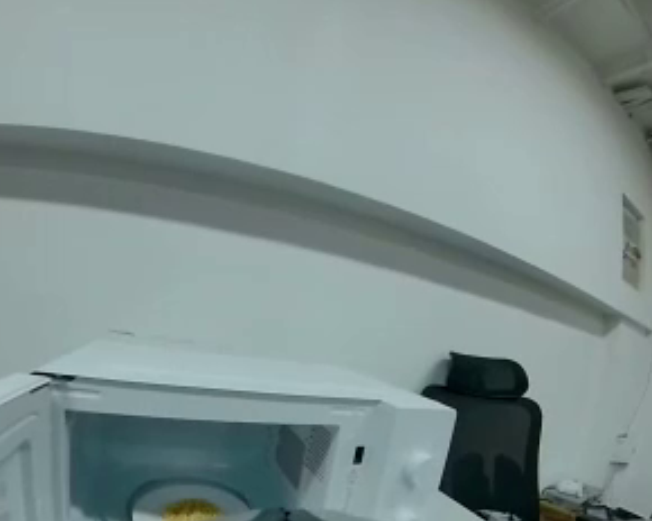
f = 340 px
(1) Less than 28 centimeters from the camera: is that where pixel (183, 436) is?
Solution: No
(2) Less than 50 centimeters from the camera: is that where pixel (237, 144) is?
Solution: No
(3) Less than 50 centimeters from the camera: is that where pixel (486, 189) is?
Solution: No
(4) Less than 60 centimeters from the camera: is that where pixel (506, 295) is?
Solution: No
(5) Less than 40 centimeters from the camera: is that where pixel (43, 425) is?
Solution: Yes
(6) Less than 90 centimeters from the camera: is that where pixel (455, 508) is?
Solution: Yes
